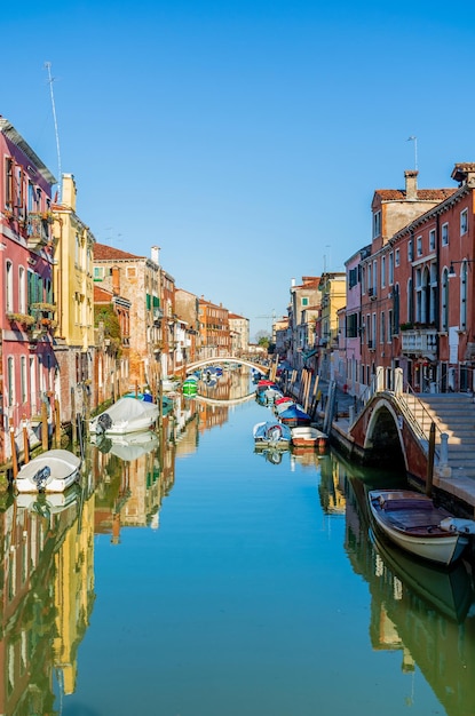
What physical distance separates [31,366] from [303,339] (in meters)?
41.6

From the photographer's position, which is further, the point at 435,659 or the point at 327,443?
the point at 327,443

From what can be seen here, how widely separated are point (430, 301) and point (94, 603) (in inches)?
561

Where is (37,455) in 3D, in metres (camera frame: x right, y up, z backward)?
(-5.31, -2.59, -18.94)

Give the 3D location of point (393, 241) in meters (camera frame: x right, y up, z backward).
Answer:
(5.42, 4.04, -24.88)

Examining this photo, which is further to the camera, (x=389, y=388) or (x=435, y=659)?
(x=389, y=388)

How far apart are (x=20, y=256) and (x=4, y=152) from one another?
9.14ft

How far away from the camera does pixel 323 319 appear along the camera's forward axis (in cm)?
4709

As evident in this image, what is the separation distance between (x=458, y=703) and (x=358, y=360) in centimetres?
2562

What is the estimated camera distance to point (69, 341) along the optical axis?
2581cm

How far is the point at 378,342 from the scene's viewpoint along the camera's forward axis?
92.1ft

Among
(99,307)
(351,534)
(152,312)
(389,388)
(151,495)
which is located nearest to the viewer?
(351,534)

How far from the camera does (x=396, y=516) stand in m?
12.9

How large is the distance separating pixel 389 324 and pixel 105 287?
21.8 metres

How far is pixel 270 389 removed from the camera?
47.2 meters

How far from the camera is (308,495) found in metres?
18.6

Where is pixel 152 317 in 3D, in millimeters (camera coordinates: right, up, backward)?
(-5697, 2733, -48062)

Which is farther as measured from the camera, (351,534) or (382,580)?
(351,534)

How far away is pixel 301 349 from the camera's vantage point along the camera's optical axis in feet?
196

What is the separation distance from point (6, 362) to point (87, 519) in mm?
4250

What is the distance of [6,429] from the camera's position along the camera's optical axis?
54.2ft

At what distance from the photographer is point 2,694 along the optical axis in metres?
8.05

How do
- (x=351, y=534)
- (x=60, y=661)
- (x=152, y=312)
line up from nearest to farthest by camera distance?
(x=60, y=661) < (x=351, y=534) < (x=152, y=312)
